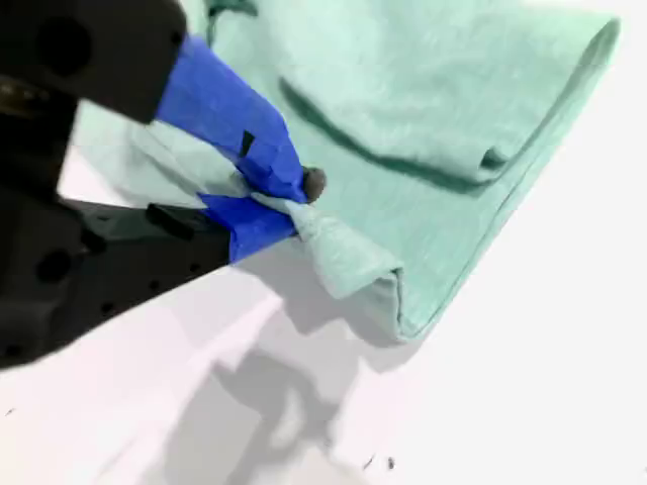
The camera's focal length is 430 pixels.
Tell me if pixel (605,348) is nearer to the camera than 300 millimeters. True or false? true
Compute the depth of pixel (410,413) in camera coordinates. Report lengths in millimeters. Somewhere near 128 millimeters.
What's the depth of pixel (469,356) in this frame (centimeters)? 12.7 centimeters, roughly.
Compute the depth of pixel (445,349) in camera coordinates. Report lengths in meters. It's about 0.131 meters away.
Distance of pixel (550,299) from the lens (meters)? That's 0.125 meters.
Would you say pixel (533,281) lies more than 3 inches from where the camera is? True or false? true
